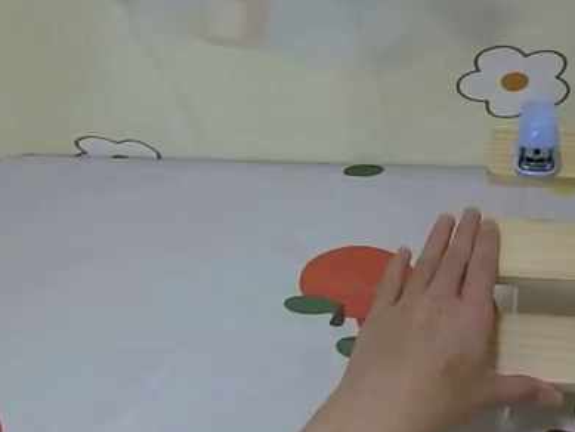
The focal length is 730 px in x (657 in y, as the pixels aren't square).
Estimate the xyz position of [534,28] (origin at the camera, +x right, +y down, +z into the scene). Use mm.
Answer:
(176, -154, 508)

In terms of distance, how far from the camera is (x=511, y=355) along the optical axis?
44.2 cm

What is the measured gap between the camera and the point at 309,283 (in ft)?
1.961

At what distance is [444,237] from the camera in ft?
1.536

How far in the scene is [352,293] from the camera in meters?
0.580

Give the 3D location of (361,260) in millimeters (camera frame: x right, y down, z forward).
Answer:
(60, 41, 611)

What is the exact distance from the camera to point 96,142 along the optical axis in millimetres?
749

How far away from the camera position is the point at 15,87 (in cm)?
69.0

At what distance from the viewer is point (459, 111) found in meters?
0.596

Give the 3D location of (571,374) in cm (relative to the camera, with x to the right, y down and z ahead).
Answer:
(17.1, 11.0, 42.4)

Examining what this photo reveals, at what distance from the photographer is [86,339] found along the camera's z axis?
1.952 ft

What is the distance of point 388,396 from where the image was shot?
1.196ft
